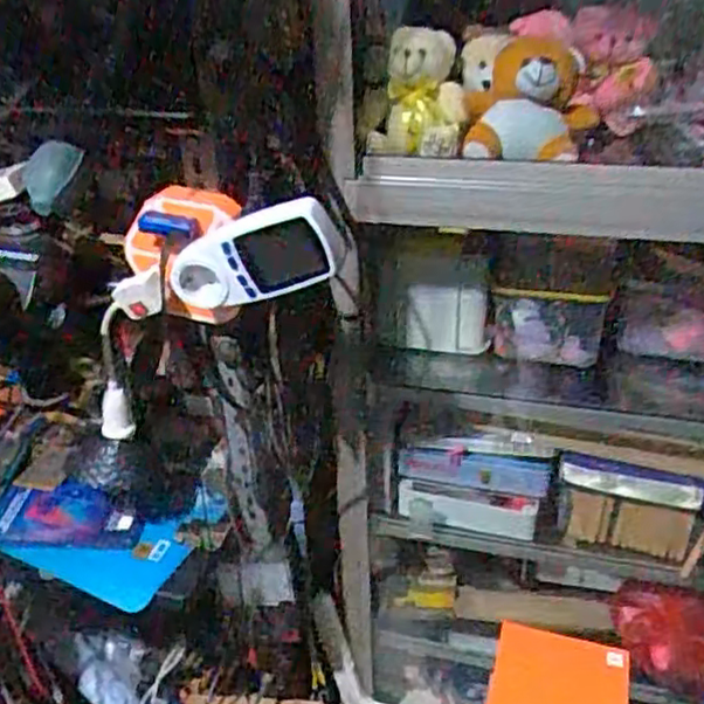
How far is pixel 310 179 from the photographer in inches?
32.68

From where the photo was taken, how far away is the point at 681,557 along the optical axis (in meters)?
1.035

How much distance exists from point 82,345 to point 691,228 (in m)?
0.695

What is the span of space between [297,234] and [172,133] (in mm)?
154

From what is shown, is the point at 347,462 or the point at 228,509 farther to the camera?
the point at 347,462

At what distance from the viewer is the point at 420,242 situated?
963 mm

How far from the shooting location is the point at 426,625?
127.3cm

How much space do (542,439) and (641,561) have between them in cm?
21.1

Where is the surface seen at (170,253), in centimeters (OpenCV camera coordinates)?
(-17.4, -9.4, 75.5)

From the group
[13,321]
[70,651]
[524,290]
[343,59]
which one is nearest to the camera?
[343,59]

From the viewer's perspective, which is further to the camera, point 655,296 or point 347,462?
point 347,462

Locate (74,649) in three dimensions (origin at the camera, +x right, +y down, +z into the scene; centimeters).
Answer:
(-44.8, 48.0, 126.3)

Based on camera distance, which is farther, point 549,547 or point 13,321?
point 549,547

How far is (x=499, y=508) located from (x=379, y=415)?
21.1 cm

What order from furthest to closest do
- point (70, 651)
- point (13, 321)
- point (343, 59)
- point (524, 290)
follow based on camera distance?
point (70, 651) → point (524, 290) → point (13, 321) → point (343, 59)

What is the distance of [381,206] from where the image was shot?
0.845 m

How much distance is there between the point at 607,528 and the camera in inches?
41.62

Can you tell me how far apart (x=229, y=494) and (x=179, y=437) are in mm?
176

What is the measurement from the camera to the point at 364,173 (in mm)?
896

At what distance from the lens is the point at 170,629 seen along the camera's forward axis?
1.249m

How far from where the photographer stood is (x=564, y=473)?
1.050 meters

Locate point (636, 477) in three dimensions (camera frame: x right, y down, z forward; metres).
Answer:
(0.364, 0.161, 1.027)

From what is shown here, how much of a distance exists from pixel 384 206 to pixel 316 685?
0.725m
